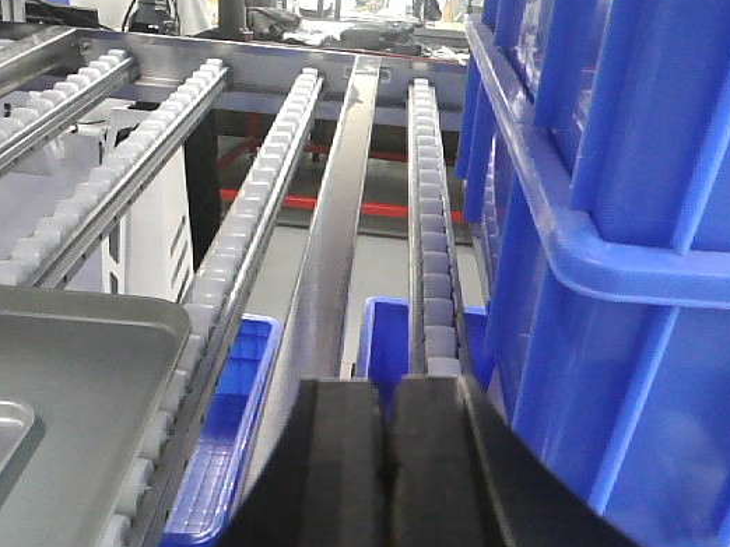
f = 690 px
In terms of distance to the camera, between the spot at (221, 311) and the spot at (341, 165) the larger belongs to the spot at (341, 165).
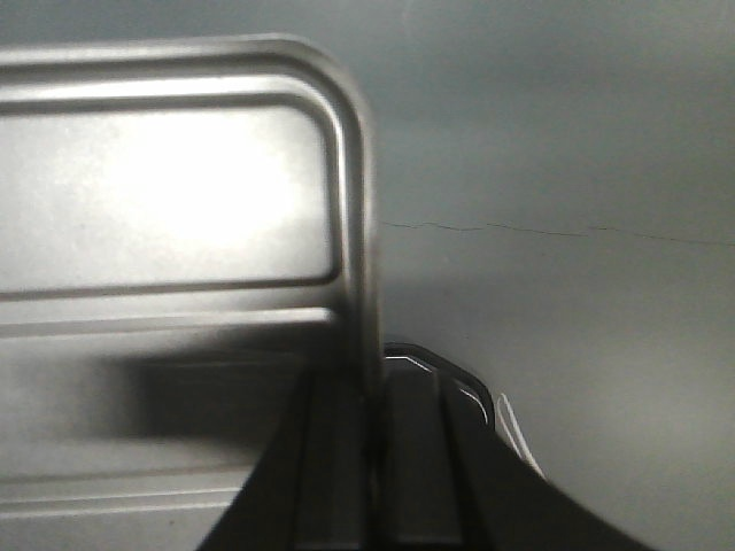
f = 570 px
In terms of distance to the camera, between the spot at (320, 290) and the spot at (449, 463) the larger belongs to the spot at (320, 290).
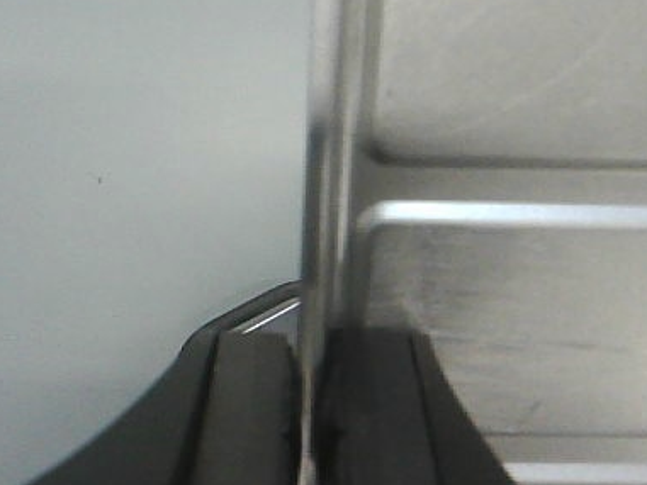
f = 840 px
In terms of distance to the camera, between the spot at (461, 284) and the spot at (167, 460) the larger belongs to the spot at (461, 284).
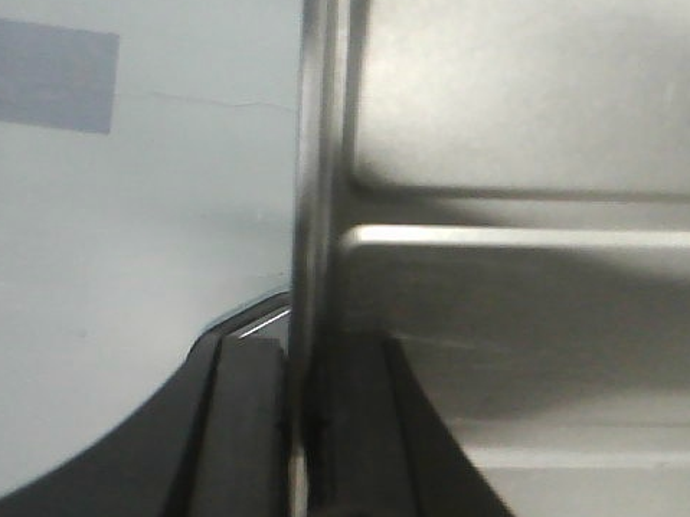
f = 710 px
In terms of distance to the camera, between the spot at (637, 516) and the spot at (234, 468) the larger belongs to the spot at (637, 516).
